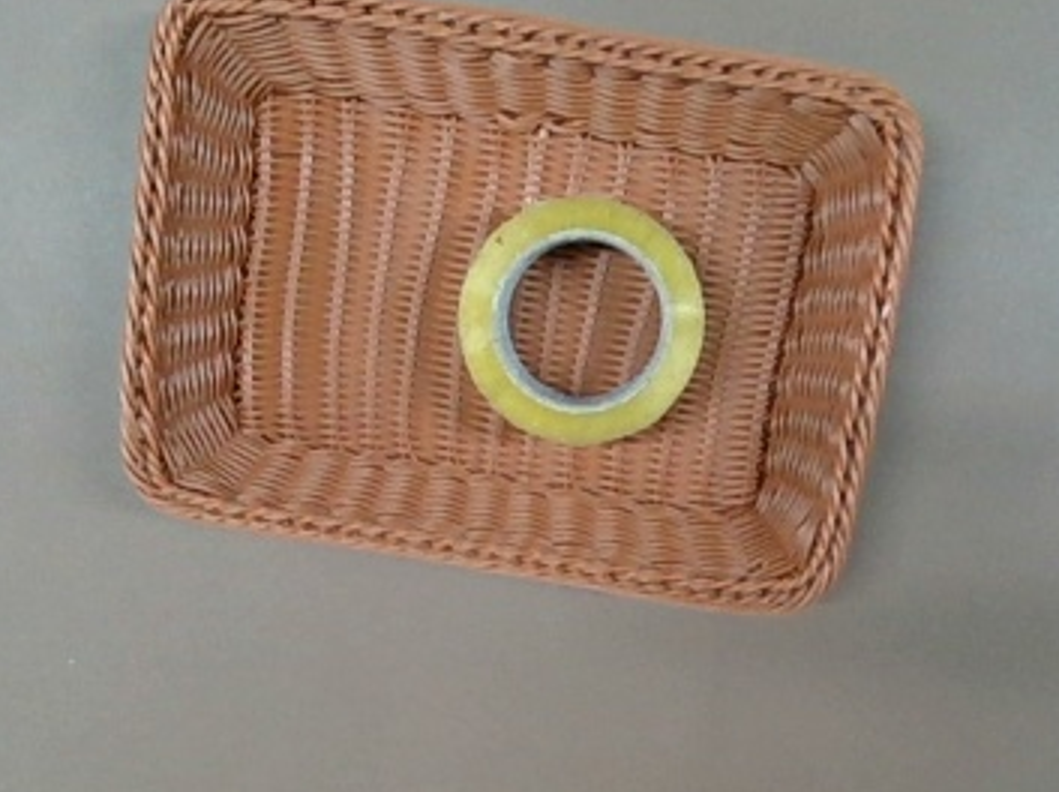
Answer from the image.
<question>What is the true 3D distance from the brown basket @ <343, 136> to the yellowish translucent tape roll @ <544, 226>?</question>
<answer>Roughly 0.123 m.</answer>
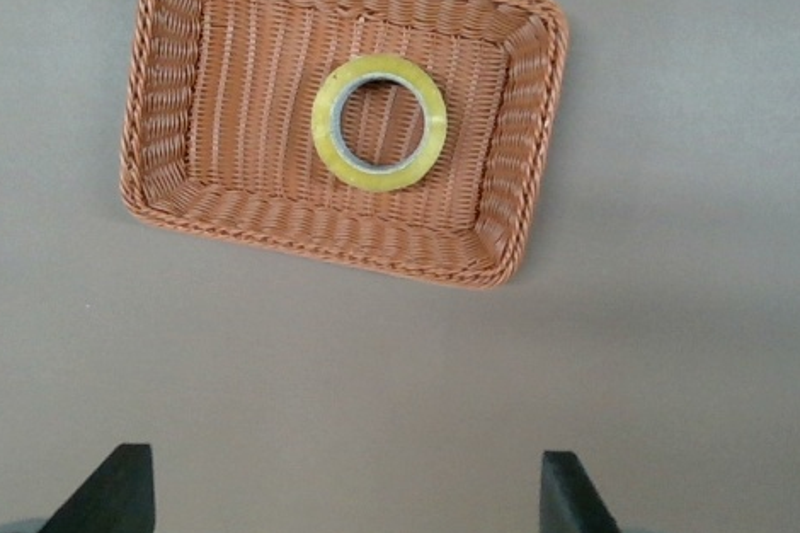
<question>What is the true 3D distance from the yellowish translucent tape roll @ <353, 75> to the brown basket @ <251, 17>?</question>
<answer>Roughly 0.119 m.</answer>
